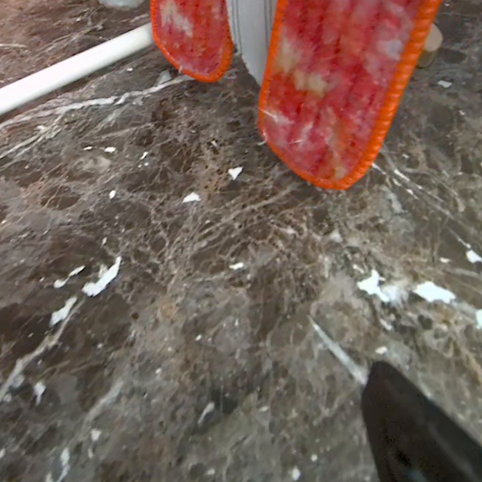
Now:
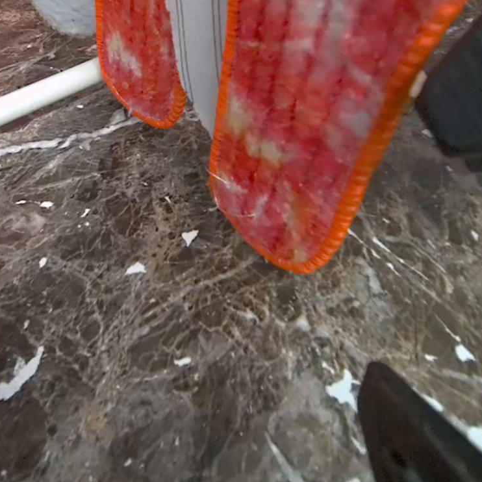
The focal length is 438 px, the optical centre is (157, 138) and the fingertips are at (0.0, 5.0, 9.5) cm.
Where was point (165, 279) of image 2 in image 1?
[217, 205]
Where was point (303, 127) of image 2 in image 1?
[346, 57]
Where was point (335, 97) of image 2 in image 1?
[373, 28]
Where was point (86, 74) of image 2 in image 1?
[134, 40]
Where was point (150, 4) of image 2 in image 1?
out of view
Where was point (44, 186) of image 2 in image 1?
[106, 135]
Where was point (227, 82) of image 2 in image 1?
[279, 27]
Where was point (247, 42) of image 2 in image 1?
out of view
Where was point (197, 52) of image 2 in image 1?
[248, 8]
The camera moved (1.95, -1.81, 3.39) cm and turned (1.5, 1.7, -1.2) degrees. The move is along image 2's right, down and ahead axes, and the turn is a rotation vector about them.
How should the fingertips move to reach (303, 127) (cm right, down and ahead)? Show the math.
Same point in image 1: (346, 57)
Lens distortion: small, but non-square pixels can throw off triangulation
Depth by eye ≈ 12.5 cm
Right of the camera = (x - centre x) · depth / focal length = (303 - 157) · 12.5 / 438 = 4.2 cm
Down from the camera = (y - centre y) · depth / focal length = (127 - 138) · 12.5 / 438 = -0.3 cm
Offset = (right, down, depth) - fingertips = (4.2, -0.3, 12.5) - (0.0, 5.0, 9.5) = (4.2, -5.3, 3.0) cm
Would closing now pinch that exact spot? no
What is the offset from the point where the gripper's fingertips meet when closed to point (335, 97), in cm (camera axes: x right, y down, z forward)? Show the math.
Same point in image 1: (373, 28)
Lens distortion: small, but non-square pixels can throw off triangulation
Depth by eye ≈ 11.3 cm
Right of the camera = (x - centre x) · depth / focal length = (335 - 157) · 11.3 / 438 = 4.6 cm
Down from the camera = (y - centre y) · depth / focal length = (97 - 138) · 11.3 / 438 = -1.1 cm
Offset = (right, down, depth) - fingertips = (4.6, -1.1, 11.3) - (0.0, 5.0, 9.5) = (4.6, -6.1, 1.8) cm
Would closing now pinch that exact spot? no
